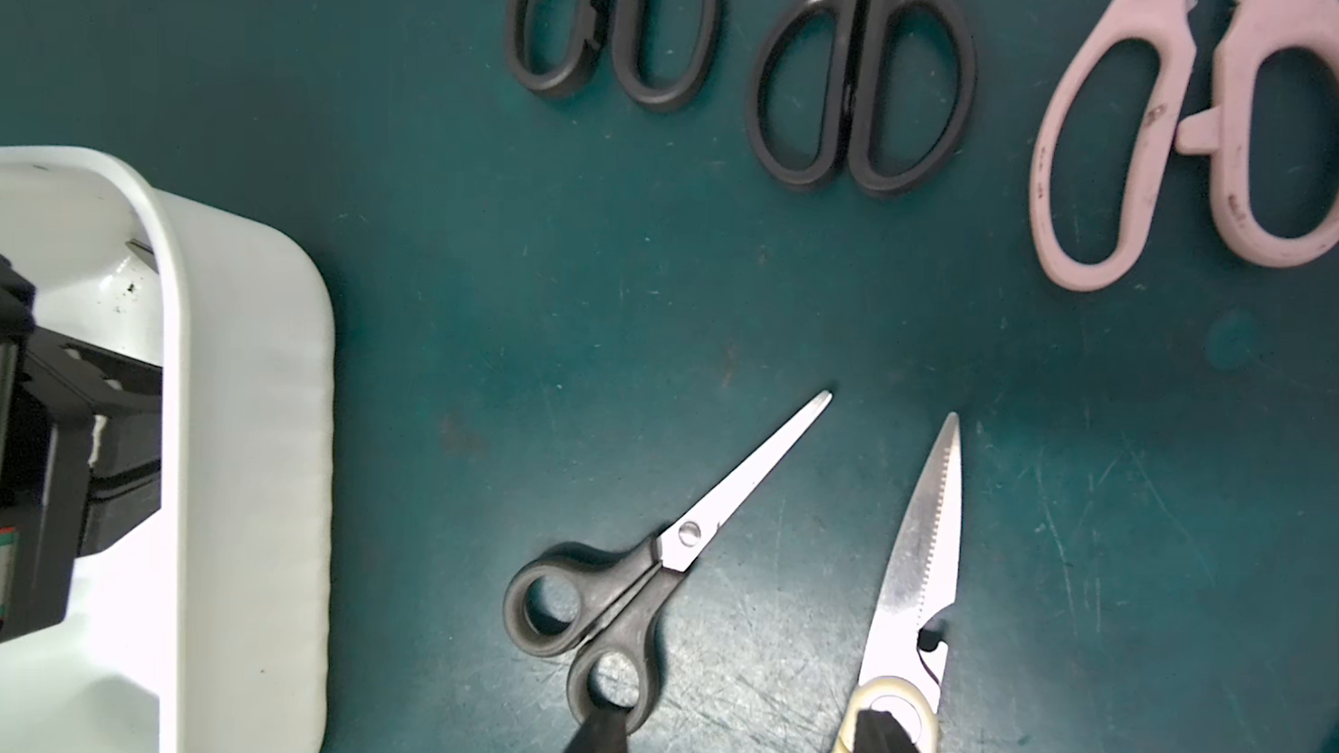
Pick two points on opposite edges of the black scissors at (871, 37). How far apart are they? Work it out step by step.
Physical span ≈ 6.0 cm
Opposite edges: (771, 31), (973, 45)
Span in the image = √((973 - 771)² + (45 - 31)²) = 202 px
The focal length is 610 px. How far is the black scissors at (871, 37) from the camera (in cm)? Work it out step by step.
Distance = focal length × physical span / span in the image = 610 × 6.0 / 202 = 18.1 cm
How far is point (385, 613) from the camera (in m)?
0.24
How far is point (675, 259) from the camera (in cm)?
20.8
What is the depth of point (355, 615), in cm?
24.7
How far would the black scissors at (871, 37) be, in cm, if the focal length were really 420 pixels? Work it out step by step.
Distance = focal length × physical span / span in the image = 420 × 6.0 / 202 = 12.5 cm
